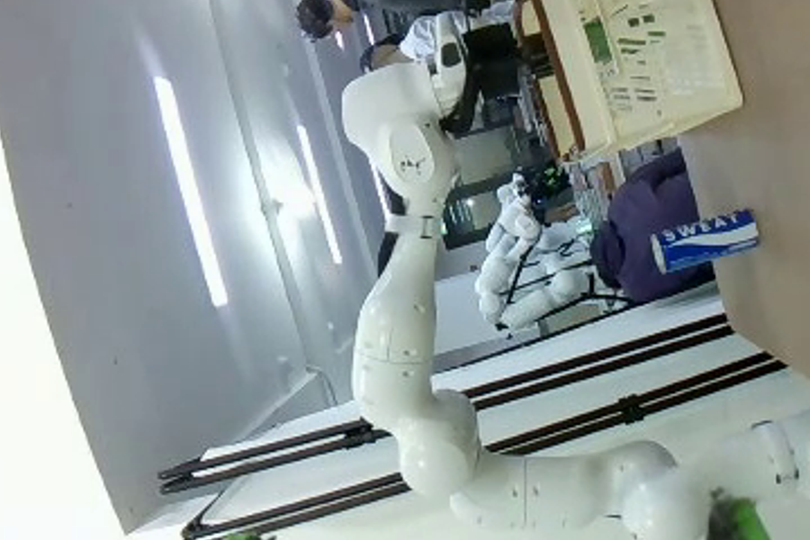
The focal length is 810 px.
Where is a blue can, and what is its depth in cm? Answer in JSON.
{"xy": [725, 235], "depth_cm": 100.2}
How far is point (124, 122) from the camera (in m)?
3.010
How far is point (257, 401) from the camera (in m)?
3.550
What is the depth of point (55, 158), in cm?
249.3
